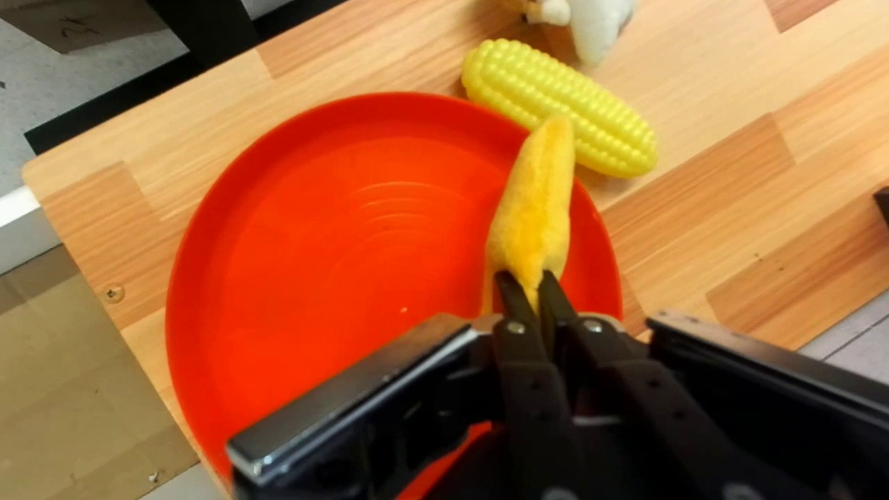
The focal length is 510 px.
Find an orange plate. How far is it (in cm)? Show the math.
Position in the image: (327, 230)
Edge pixels: (168, 357), (519, 127)
Size in the image = sqrt((519 - 168)**2 + (357 - 127)**2) = 420 px
True size ~ 16.3 cm
Depth = focal length * true size / size in the image = 510 * 16.3 / 420 = 19.8 cm
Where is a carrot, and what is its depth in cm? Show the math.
Position in the image: (533, 202)
Edge pixels: (496, 212), (569, 217)
Size in the image = sqrt((569 - 496)**2 + (217 - 212)**2) = 73 px
True size ~ 2.5 cm
Depth = focal length * true size / size in the image = 510 * 2.5 / 73 = 17.5 cm
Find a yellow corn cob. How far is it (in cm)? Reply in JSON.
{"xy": [556, 104], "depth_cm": 19.9}
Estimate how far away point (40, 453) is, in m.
0.290
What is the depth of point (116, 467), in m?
0.297
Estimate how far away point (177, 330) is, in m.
0.197
